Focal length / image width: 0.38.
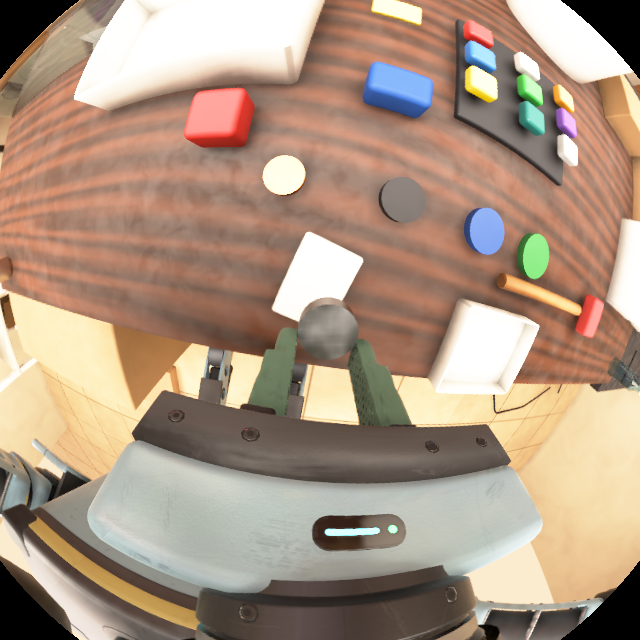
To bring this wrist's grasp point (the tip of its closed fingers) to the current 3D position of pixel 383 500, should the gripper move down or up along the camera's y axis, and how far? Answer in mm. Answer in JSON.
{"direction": "down", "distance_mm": 22}

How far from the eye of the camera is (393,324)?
0.975 ft

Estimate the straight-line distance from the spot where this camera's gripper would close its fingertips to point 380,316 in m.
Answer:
0.16

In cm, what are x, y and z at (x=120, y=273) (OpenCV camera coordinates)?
(-29.1, -6.8, 26.3)

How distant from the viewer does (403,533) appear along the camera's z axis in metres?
0.03

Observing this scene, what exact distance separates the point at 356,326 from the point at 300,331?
33 millimetres

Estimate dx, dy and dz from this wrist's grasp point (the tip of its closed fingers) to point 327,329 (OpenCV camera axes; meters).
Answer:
(0.002, -0.012, -0.012)

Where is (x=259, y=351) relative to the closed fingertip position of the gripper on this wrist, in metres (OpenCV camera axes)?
(-0.082, 0.024, 0.159)

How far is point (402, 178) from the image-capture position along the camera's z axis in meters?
0.22

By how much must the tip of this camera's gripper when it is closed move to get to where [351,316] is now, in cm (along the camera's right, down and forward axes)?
(1.6, -1.9, -1.5)

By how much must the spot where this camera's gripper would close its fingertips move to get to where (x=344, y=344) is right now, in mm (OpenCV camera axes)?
(12, -3, -8)

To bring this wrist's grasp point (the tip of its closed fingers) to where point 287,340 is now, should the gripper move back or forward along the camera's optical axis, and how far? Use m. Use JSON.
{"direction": "back", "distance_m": 0.022}

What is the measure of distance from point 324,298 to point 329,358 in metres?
0.04

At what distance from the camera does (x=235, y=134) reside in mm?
174

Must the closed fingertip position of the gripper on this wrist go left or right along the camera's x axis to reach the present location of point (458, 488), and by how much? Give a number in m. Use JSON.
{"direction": "right", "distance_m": 0.032}

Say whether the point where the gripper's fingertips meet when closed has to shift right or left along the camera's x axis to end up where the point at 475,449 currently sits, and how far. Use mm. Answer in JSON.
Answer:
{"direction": "right", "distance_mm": 46}

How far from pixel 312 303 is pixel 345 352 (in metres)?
0.04

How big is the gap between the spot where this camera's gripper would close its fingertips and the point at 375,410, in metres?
0.07

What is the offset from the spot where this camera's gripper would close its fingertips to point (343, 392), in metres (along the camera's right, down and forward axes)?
(0.127, 0.382, 1.133)

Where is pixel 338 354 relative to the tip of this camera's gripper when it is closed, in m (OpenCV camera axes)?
(0.009, 0.004, -0.005)
